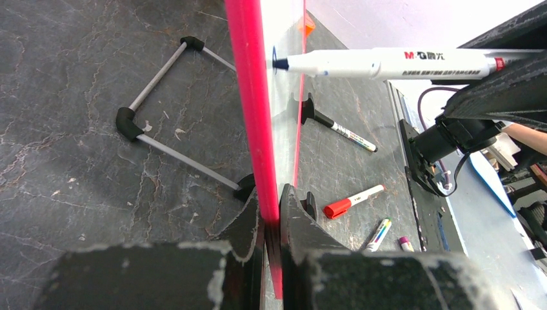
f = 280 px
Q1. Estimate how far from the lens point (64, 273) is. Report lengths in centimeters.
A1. 3.3

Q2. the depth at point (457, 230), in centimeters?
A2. 48.1

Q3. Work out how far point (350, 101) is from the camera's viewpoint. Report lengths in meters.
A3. 0.507

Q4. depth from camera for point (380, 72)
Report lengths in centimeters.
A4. 8.9

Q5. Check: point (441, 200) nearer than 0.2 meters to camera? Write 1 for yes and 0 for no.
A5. 0

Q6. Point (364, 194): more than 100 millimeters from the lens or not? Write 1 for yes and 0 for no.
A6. 1

